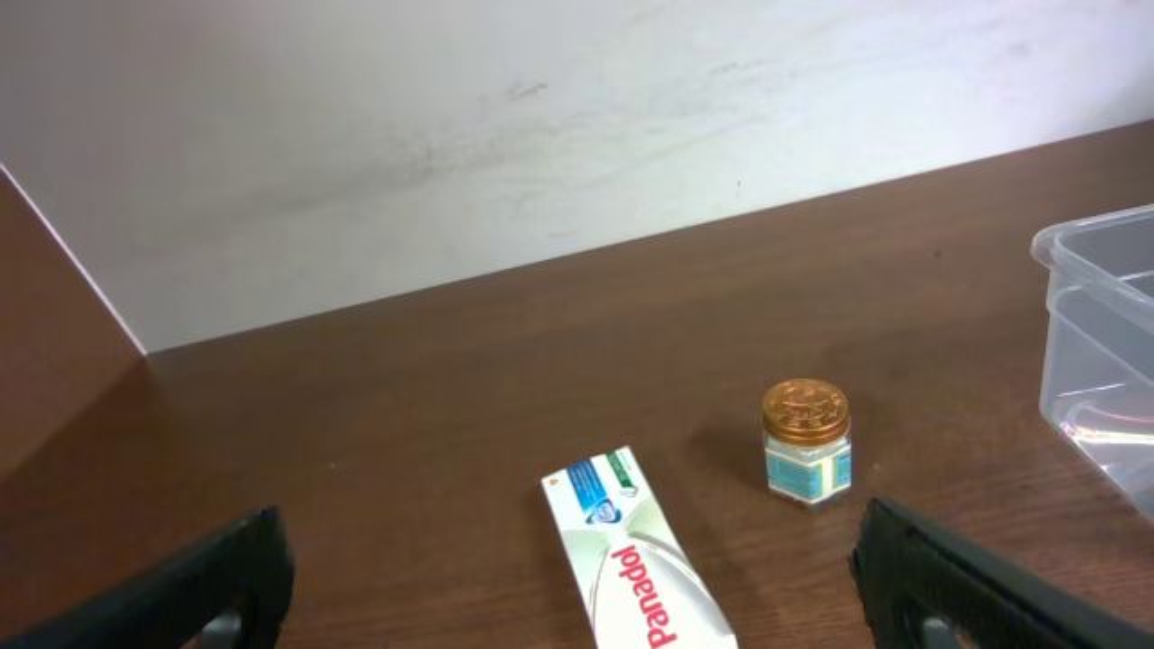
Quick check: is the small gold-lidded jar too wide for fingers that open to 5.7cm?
No.

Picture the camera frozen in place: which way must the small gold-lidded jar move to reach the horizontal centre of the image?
left

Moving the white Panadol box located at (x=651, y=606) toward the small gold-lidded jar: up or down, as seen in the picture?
up

